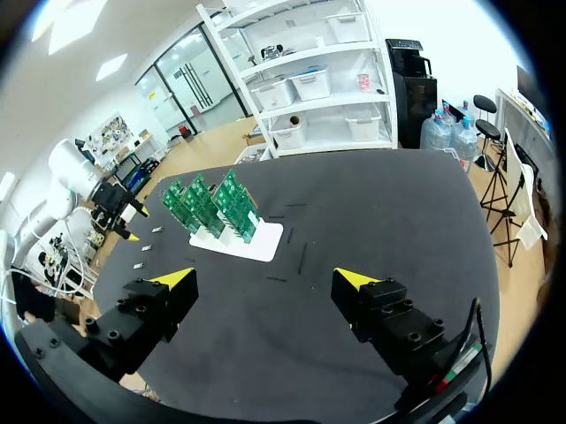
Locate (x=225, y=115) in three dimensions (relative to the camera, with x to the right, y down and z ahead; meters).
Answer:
(-0.968, -1.927, 3.554)

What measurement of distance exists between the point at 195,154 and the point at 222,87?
1.453m

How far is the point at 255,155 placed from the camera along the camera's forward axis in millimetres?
1830

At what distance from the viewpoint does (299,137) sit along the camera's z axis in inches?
60.34

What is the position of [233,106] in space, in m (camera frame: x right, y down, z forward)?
(-0.747, -2.025, 3.364)

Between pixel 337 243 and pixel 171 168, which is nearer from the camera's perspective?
pixel 337 243

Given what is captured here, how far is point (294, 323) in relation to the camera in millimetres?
226

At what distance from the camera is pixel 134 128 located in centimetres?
321.7

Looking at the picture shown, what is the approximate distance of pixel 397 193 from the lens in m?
0.301

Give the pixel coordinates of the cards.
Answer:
(212, 202)

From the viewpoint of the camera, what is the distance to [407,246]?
231 mm

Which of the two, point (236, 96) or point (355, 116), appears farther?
point (236, 96)

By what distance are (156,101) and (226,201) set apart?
4.818 meters

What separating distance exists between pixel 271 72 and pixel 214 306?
6.486ft

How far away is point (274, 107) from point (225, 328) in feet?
5.023

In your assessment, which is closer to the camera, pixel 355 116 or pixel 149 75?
pixel 355 116

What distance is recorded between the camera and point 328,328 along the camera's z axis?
0.203 meters

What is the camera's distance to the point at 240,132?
2.979 metres
